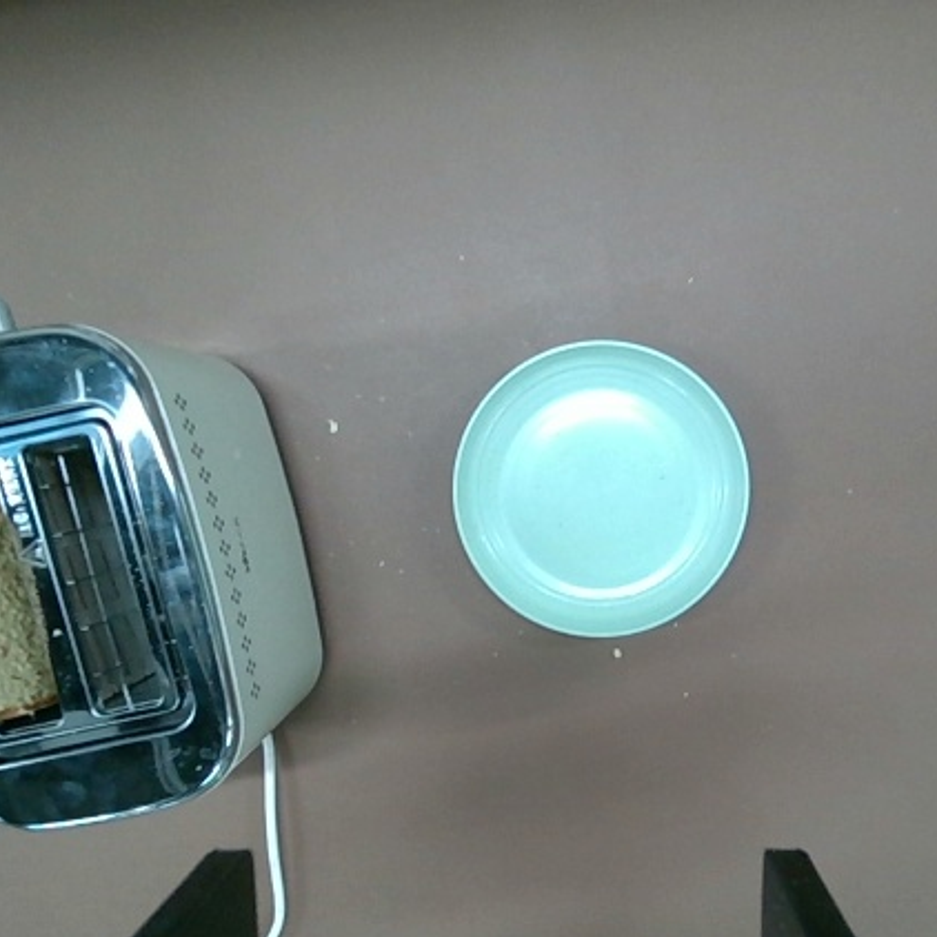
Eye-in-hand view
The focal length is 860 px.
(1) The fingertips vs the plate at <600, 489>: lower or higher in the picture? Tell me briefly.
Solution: In the picture, the fingertips appear lower than the plate at <600, 489>.
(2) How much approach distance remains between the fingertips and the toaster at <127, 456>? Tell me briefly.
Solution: 257mm or so.
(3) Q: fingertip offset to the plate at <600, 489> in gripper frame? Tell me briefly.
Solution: It's 33mm to the right, 60mm up and 437mm forward.
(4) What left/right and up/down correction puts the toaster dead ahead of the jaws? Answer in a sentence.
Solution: Move 202mm to the left and 82mm up to align with the toaster.
